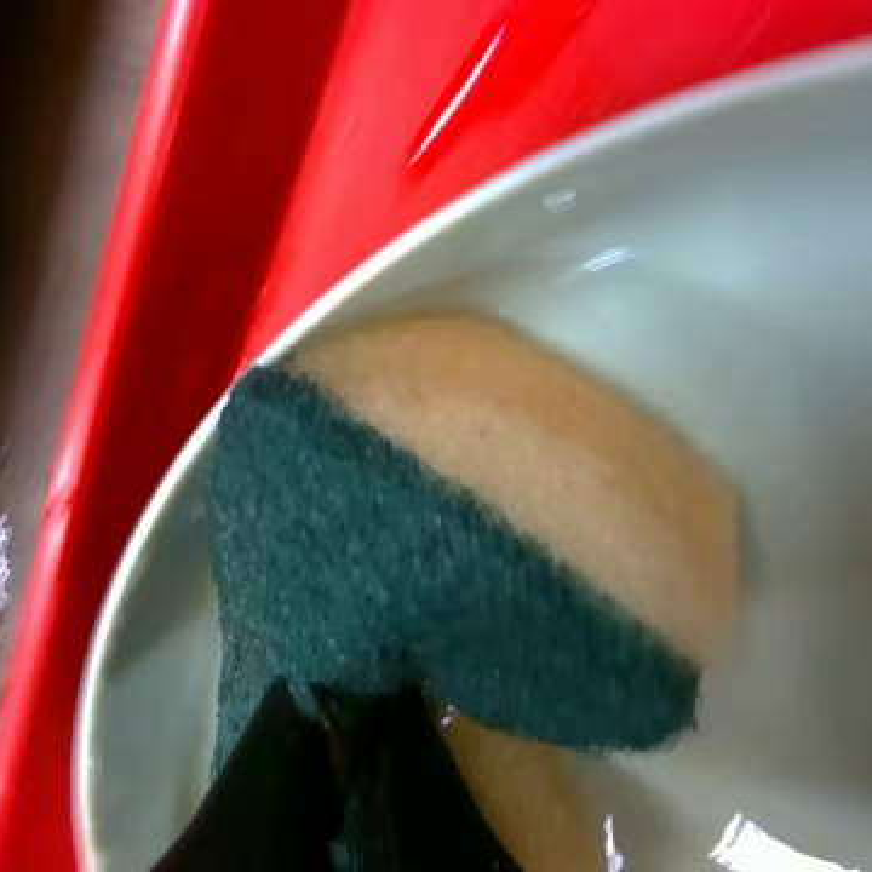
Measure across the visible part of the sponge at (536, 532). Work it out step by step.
True size ≈ 5.8 cm
Edge pixels: (214, 547), (734, 523)
Apparent size = √((734 - 214)² + (547 - 523)²) = 521 px
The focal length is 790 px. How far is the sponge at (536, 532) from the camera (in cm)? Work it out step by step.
Depth = focal length · true size / apparent size = 790 · 5.8 / 521 = 8.8 cm
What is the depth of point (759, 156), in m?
0.077
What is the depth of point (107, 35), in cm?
9.5
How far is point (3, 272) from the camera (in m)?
0.107
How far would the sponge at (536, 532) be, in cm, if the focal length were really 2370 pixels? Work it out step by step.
Depth = focal length · true size / apparent size = 2370 · 5.8 / 521 = 26.4 cm
